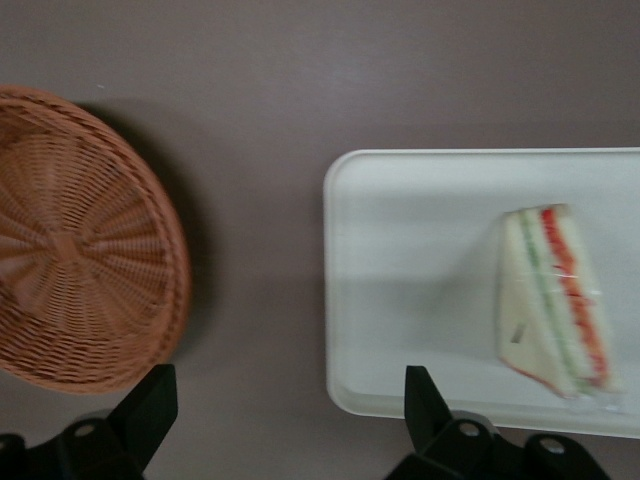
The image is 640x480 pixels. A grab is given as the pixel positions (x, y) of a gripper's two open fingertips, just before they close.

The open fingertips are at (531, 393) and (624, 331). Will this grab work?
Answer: Yes

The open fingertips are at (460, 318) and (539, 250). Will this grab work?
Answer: No

